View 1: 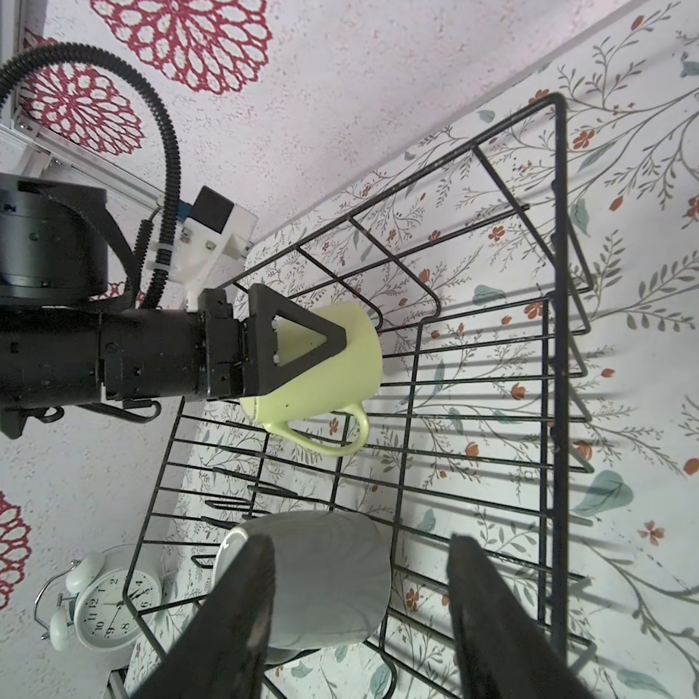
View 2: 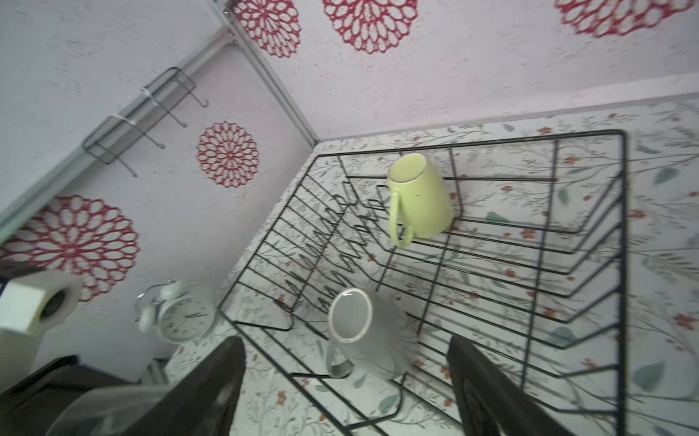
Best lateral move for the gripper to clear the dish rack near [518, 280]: left.
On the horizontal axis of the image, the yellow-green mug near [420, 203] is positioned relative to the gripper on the right.
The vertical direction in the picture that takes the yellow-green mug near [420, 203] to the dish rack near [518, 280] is down.
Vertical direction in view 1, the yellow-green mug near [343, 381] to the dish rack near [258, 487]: down.
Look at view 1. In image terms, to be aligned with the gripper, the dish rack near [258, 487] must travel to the right.
